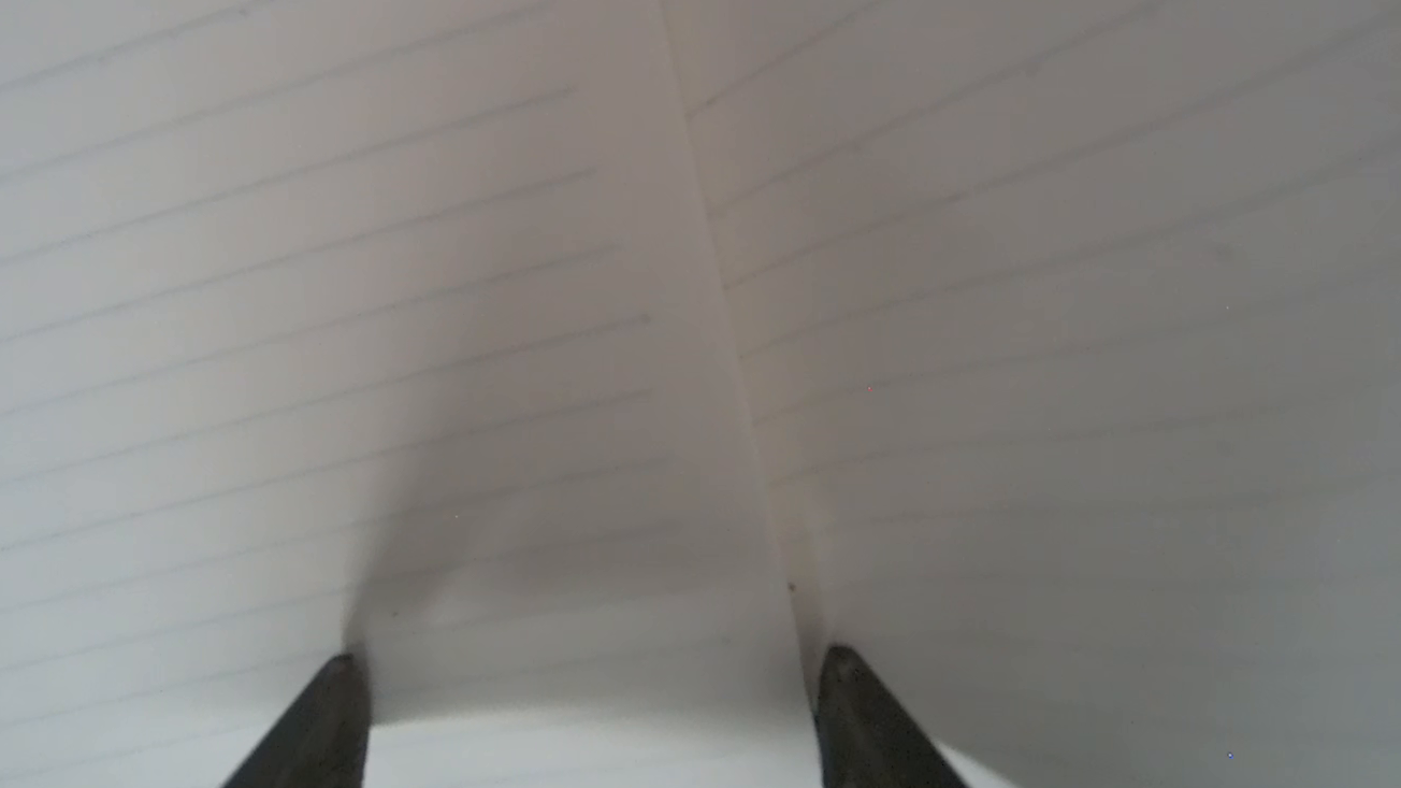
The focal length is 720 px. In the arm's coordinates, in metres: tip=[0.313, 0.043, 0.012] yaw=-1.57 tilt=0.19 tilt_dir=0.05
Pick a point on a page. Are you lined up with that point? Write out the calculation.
Page: pixel (1137, 99)
Going straight down, the gripper lands at: (610, 678)
Error right in the image ≈ 0.054 m
Error up in the image ≈ 0.073 m
Image right, in the arm's axes = (cos(yaw), sin(yaw)) = (cos(-1.57), sin(-1.57)) = (0.001, -1.000)
Image up, in the arm's axes = (-sin(yaw), cos(yaw)) = (1.000, 0.001)
Move = error right · image right + error up · image up = 0.054 · (0.001, -1.000) + 0.073 · (1.000, 0.001) = (0.073, -0.054) m
New position = tip + move = (0.313, 0.043) + (0.073, -0.054) = (0.386, -0.011) m
Distance to move = √(0.073² + (-0.054)²) = 0.091 m
Lined up (within 0.02 m)? 0.091 ≥ 0.02, so no
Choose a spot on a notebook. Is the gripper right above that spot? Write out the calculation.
Notebook: pixel (270, 247)
Going straight down, the gripper lands at: (610, 678)
Error right in the image ≈ -0.040 m
Error up in the image ≈ 0.056 m
Image right, in the arm's axes = (cos(yaw), sin(yaw)) = (cos(-1.57), sin(-1.57)) = (0.001, -1.000)
Image up, in the arm's axes = (-sin(yaw), cos(yaw)) = (1.000, 0.001)
Move = error right · image right + error up · image up = -0.040 · (0.001, -1.000) + 0.056 · (1.000, 0.001) = (0.056, 0.040) m
New position = tip + move = (0.313, 0.043) + (0.056, 0.040) = (0.369, 0.083) m
Distance to move = √(0.056² + 0.040²) = 0.069 m
Lined up (within 0.02 m)? 0.069 ≥ 0.02, so no
